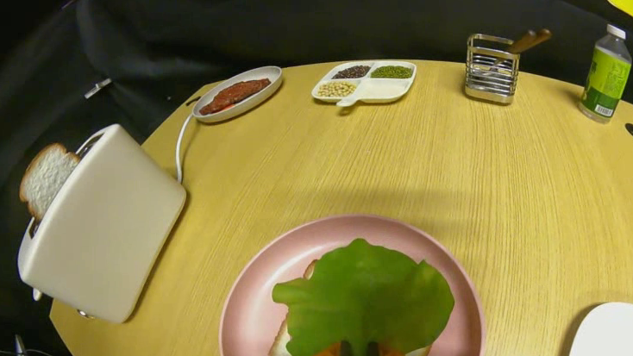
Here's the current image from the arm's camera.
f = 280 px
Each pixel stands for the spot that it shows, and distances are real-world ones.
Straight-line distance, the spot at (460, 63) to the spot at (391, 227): 45.3 cm.
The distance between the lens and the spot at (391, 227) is 22.0 cm.
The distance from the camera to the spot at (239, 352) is 17.8 cm.
